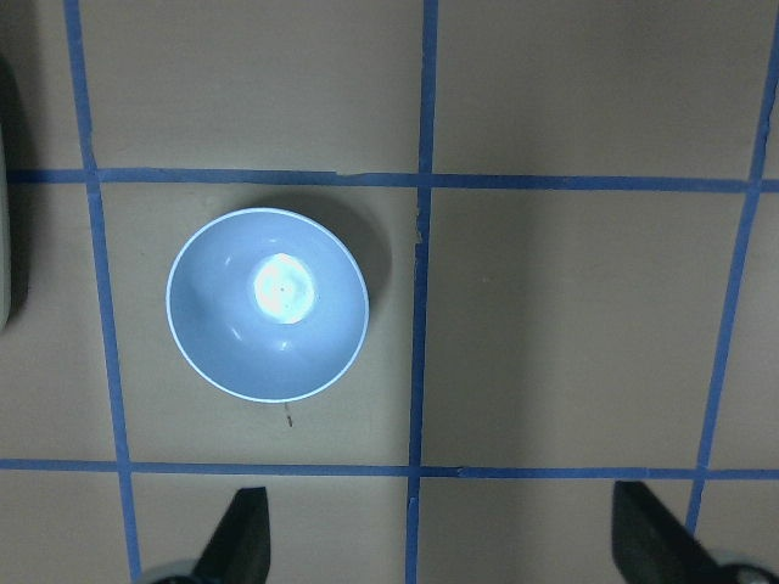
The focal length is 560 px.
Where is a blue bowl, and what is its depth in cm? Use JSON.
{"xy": [265, 298], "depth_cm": 42.8}
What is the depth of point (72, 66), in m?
0.390
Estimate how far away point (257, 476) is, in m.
0.474
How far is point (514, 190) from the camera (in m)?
0.413
